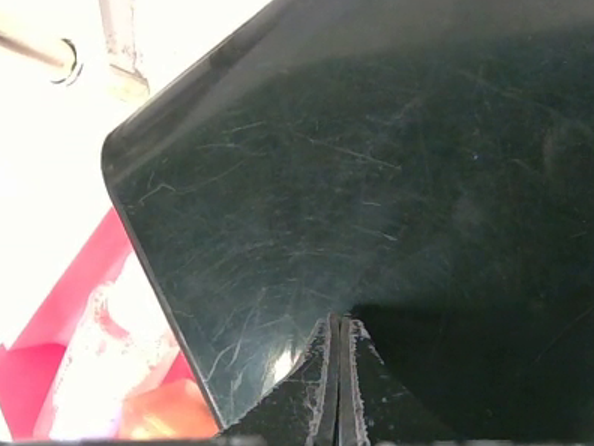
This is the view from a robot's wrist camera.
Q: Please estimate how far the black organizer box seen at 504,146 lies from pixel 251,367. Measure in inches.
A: They're about 4 inches apart.
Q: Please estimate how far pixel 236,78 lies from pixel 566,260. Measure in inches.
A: They're about 4 inches apart.
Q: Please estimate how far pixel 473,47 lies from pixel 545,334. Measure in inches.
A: They're about 3 inches apart.
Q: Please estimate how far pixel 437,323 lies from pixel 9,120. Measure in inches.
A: They're about 13 inches apart.
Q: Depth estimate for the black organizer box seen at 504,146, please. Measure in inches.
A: About 6 inches from the camera.
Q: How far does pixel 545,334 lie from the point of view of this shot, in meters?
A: That's 0.13 meters.
